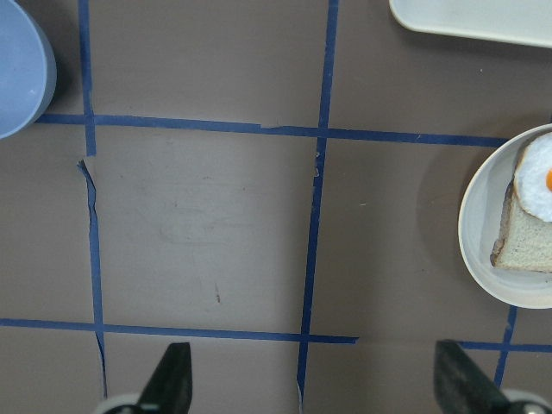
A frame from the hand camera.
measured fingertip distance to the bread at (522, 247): 36.3 centimetres
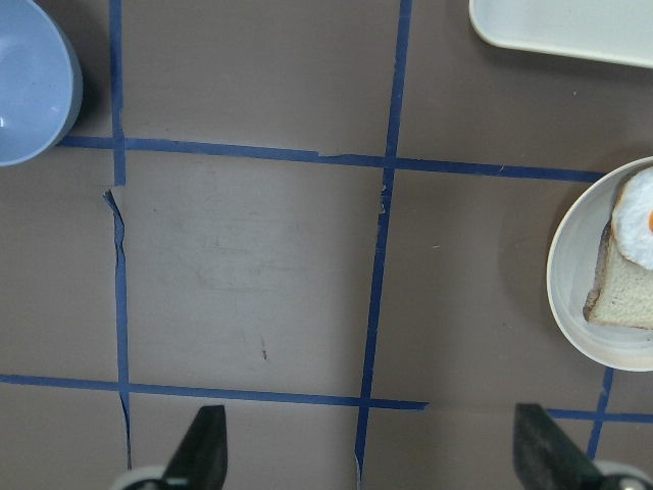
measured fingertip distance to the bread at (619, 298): 37.1 centimetres
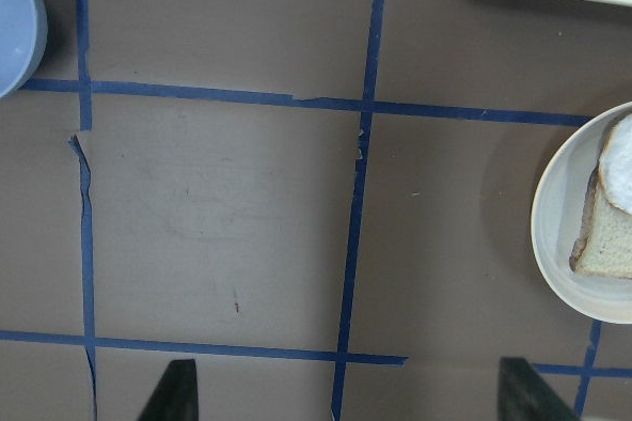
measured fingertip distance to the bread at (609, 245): 37.2 centimetres
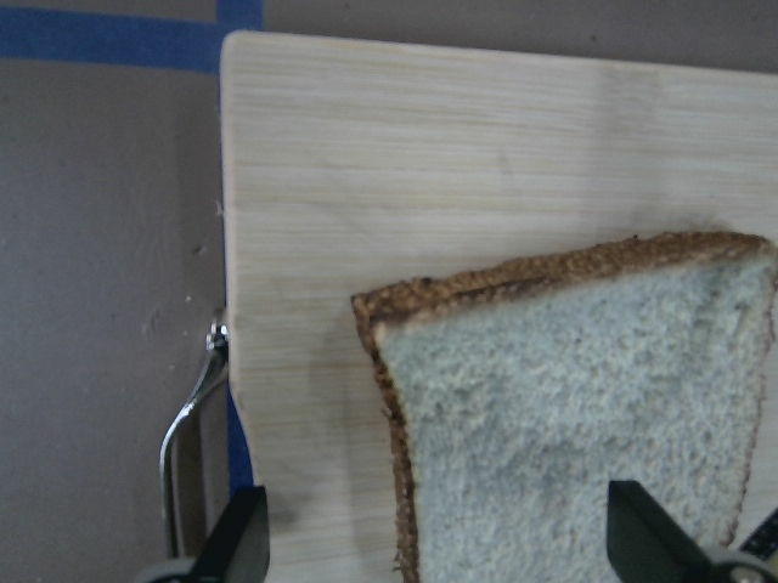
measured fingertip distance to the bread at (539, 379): 5.0 centimetres
